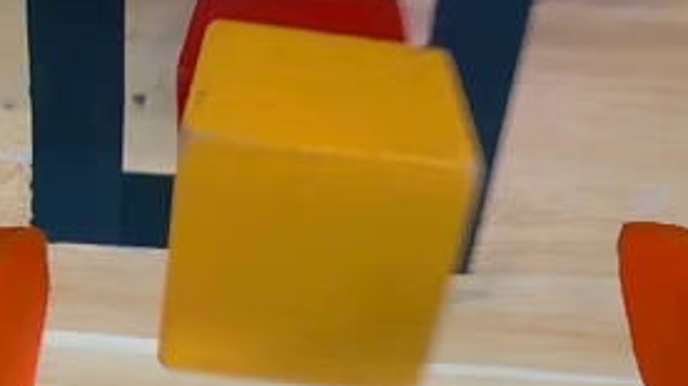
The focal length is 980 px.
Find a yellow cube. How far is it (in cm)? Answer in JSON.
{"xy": [315, 200], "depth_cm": 12.6}
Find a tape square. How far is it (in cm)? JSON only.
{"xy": [71, 8], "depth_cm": 19.7}
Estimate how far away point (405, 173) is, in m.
0.124
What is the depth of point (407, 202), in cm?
12.6
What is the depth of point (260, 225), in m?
0.128
